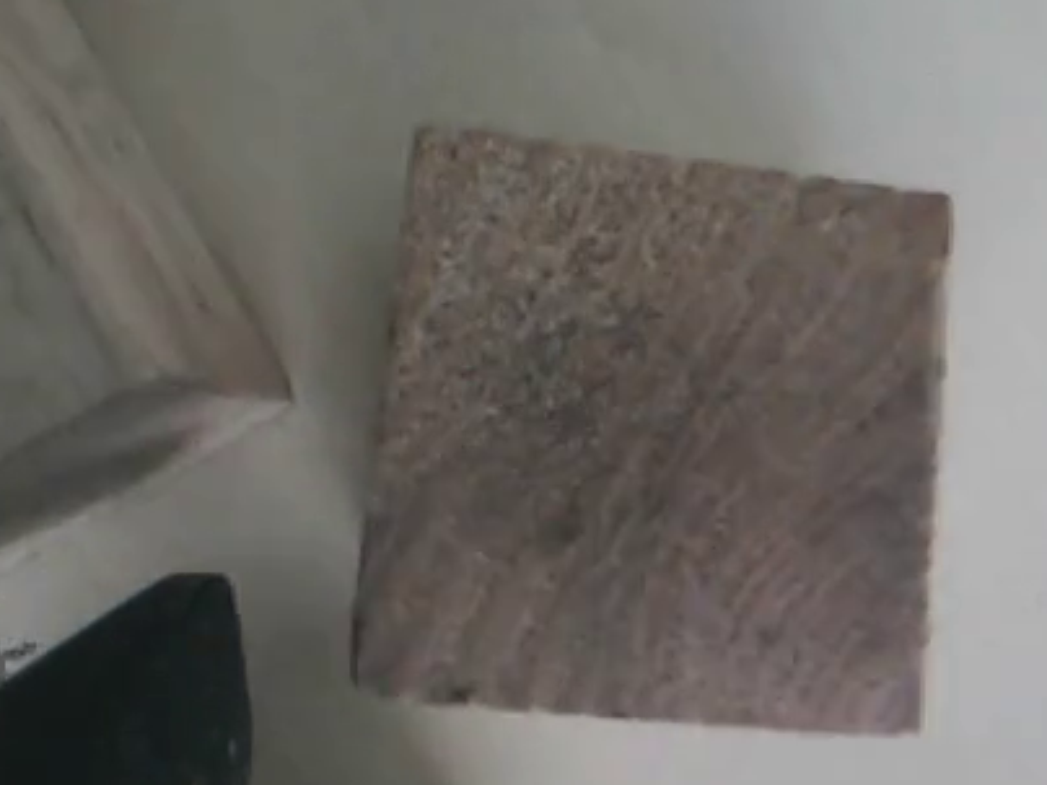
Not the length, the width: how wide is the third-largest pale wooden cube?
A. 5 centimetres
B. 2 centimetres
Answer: A
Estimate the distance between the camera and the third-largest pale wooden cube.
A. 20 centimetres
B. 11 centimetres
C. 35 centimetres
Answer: B
